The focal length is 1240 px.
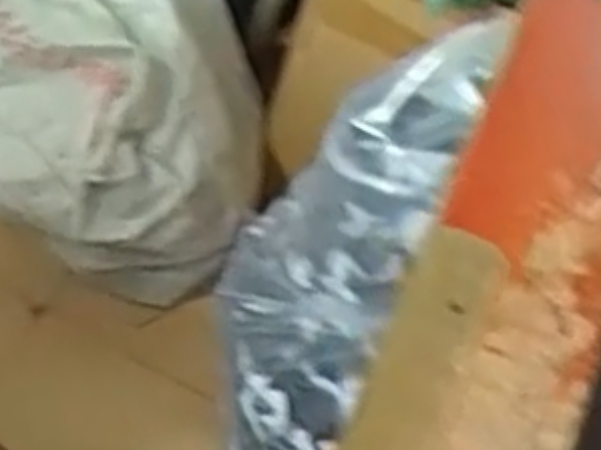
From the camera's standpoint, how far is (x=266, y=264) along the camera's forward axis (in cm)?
140.1

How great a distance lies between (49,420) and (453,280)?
1213 millimetres

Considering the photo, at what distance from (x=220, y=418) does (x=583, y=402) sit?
1.164m

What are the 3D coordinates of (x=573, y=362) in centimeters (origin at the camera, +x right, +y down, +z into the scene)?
(14.2, 7.2, 68.3)

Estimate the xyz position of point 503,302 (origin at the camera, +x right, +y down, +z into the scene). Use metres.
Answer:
(0.108, 0.041, 0.692)

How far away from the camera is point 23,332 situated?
1.773m

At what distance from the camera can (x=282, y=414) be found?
4.442 ft

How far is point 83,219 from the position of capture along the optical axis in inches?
67.59

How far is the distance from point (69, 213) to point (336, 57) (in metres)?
0.462

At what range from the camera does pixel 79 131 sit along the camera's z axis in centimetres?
165.5

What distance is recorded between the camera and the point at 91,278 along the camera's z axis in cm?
180.2

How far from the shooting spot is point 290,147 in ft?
6.647

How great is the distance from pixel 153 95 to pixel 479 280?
1076mm

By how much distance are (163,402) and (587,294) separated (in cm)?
114.3

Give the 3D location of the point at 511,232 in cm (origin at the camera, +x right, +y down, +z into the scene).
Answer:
(11.7, 0.3, 72.2)

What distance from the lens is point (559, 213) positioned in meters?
0.746

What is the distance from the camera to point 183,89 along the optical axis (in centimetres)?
172.9

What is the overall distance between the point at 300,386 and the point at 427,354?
73.8cm
